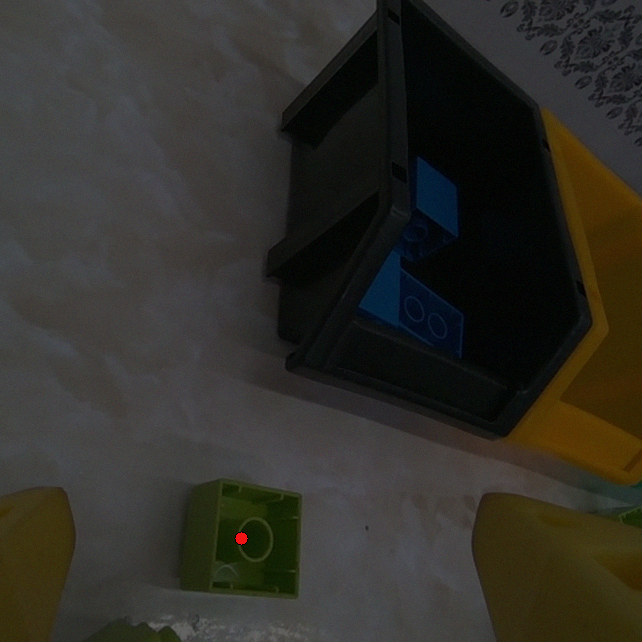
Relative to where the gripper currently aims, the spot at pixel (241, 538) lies 1.0 cm to the left and 6.2 cm down.
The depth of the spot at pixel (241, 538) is 16.7 cm.
